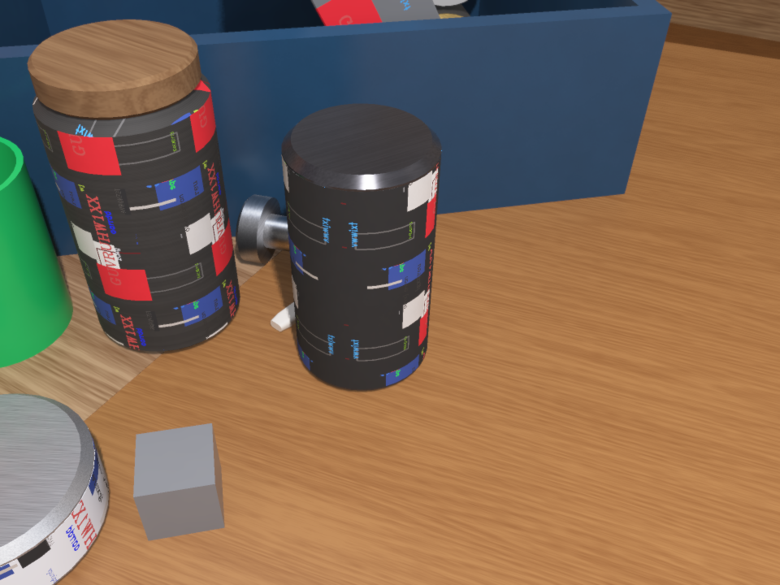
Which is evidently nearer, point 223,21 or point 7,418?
point 7,418

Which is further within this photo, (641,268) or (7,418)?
(641,268)

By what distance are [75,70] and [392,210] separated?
13.6 centimetres

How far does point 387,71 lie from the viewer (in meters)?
0.41

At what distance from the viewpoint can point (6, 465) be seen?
29.3cm

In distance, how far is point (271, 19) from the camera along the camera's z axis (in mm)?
670

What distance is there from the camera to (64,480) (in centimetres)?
28.8

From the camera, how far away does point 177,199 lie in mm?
331

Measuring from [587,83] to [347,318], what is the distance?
0.22 meters

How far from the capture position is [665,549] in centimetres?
31.1

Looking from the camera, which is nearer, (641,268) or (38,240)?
(38,240)

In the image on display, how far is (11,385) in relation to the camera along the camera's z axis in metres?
0.37

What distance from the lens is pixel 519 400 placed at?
14.53 inches

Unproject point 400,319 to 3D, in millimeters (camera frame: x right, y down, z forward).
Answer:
(5, 12, 344)

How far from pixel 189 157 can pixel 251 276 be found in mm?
120

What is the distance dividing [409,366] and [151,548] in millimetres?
139

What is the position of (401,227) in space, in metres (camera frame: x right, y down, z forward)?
(0.005, -0.026, 0.309)

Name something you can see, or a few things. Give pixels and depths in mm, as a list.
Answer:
- can (361, 241): 308 mm
